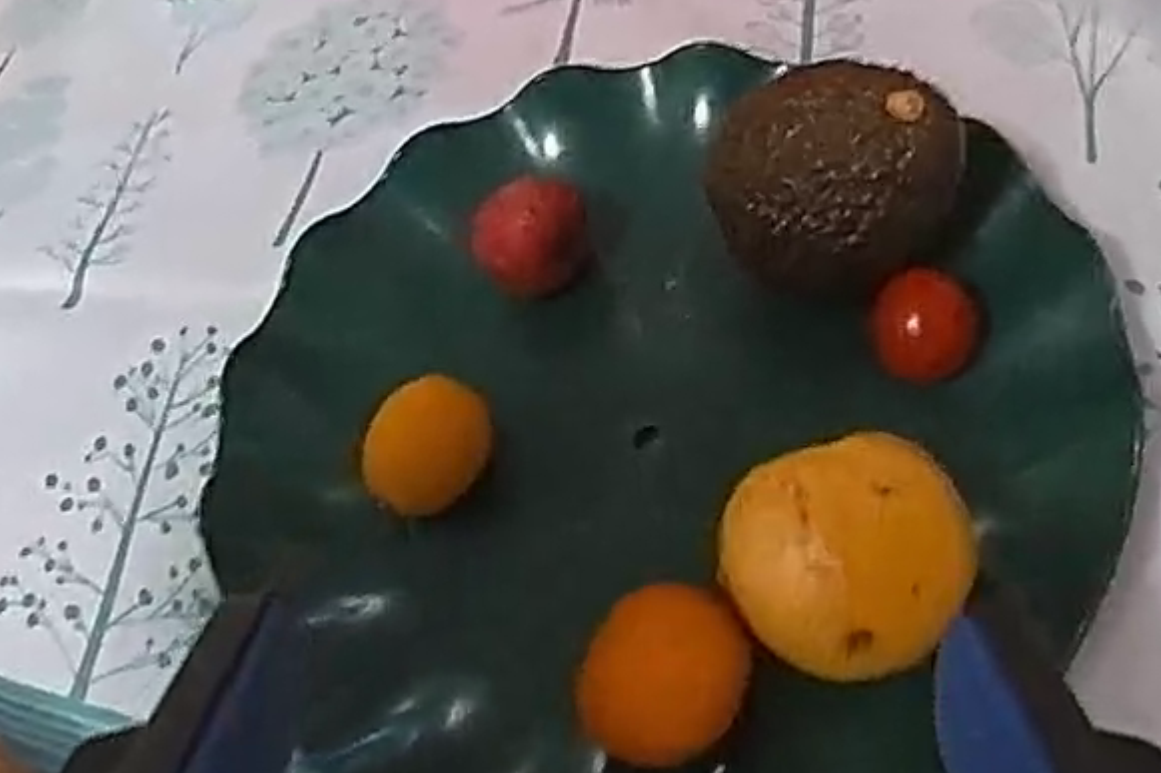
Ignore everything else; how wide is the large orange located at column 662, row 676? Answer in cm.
3.5

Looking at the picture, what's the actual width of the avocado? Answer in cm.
6.4

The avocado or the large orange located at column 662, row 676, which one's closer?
large orange

